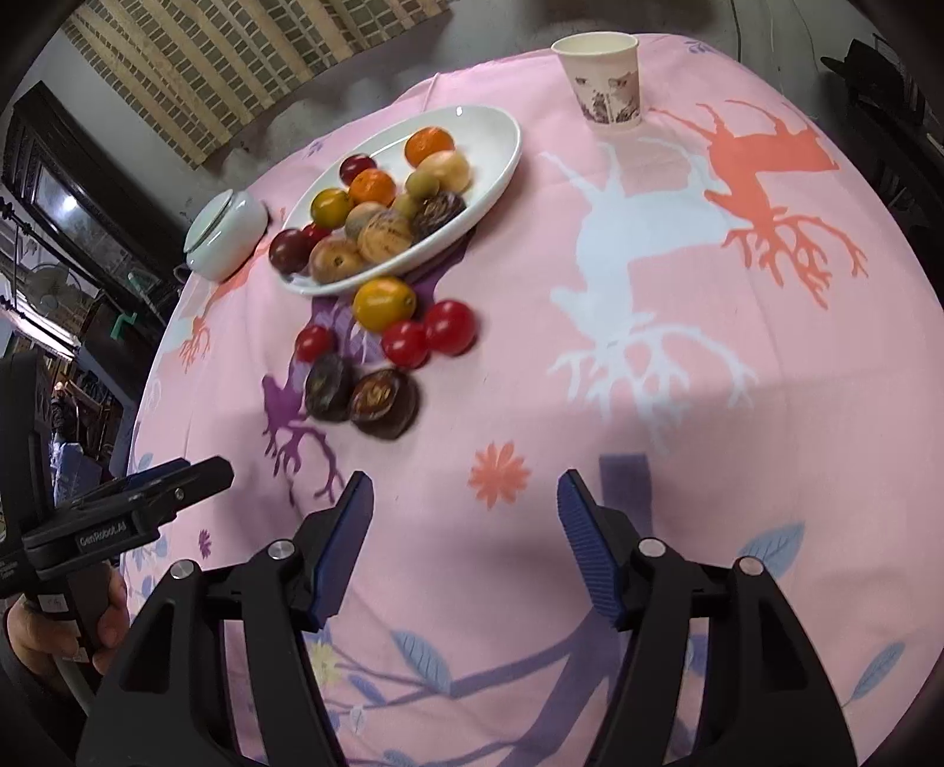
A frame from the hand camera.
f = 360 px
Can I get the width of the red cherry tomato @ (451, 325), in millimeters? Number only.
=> 29
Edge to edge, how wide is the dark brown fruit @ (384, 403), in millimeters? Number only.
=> 39
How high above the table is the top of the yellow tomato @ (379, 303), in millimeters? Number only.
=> 31
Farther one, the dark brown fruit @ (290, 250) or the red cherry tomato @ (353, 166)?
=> red cherry tomato
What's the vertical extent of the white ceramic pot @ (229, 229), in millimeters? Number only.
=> 77
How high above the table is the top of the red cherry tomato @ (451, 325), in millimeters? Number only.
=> 21
